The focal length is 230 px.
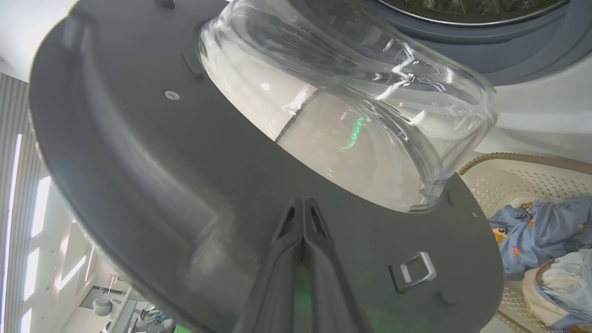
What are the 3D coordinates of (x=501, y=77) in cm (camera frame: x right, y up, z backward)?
(21.0, 9.0, -22.3)

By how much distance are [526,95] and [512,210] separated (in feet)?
0.913

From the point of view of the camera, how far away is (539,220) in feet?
1.087

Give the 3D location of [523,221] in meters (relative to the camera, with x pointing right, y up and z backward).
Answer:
(0.392, -0.096, -0.373)

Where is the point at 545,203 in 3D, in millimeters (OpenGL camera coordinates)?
(404, -61, -348)

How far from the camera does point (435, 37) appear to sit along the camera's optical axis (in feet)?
1.059

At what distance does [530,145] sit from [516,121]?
0.225 ft

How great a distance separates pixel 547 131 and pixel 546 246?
0.189 meters

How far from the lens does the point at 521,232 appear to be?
35.9 centimetres

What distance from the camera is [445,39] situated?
31.4 cm

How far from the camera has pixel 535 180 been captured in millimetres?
366

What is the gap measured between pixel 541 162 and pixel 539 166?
0.011 metres

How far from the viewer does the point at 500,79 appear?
226mm

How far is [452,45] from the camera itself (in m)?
0.308

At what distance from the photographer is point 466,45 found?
0.291 meters

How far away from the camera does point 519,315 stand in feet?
0.971
